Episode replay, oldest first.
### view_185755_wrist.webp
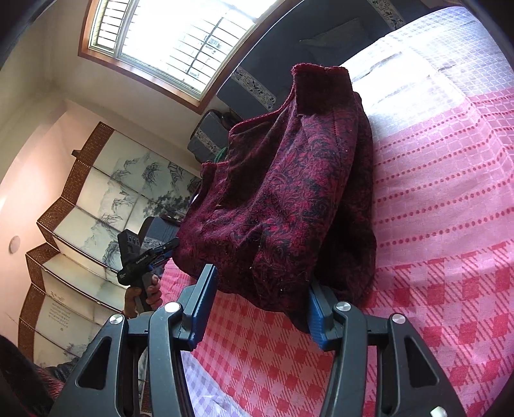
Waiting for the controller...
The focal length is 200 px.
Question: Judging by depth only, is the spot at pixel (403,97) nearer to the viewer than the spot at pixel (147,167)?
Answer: Yes

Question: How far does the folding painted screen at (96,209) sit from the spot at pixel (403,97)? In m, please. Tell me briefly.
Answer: Close to 2.45m.

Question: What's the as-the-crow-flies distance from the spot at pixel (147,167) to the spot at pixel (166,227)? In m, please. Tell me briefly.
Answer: I'd say 0.82m.

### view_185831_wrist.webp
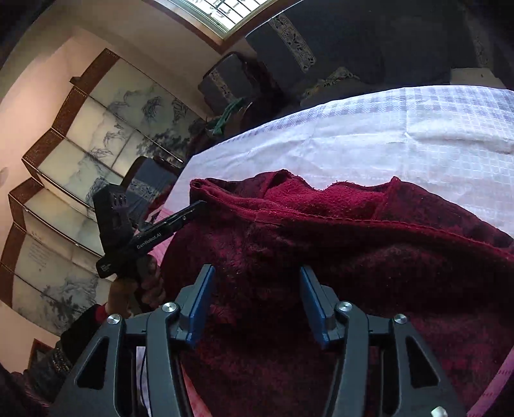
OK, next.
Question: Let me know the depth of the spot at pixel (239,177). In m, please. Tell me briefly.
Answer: It's 0.40m away.

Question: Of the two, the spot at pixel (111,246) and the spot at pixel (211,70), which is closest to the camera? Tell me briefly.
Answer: Going with the spot at pixel (111,246).

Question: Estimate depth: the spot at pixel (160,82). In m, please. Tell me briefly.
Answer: Close to 1.49m.

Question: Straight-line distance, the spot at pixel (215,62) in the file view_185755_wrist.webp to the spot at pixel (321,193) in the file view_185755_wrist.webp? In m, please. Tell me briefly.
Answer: Straight line: 1.94m.

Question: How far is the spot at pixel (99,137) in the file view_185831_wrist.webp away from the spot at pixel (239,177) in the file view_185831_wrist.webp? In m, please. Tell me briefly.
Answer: 1.94m or so.

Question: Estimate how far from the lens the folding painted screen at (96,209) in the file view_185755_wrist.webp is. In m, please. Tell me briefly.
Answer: The folding painted screen at (96,209) in the file view_185755_wrist.webp sits about 1.65m away.

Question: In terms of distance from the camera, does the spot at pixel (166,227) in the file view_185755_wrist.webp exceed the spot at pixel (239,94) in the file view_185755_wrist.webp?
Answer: Yes

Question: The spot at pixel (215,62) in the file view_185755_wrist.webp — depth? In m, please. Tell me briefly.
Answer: It's about 1.37m away.

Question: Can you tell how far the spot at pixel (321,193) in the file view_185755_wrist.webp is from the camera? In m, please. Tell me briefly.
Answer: Around 0.11m.

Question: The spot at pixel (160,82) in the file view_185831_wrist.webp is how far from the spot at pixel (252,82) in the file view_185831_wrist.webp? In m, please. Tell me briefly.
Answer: The distance is about 1.08m.

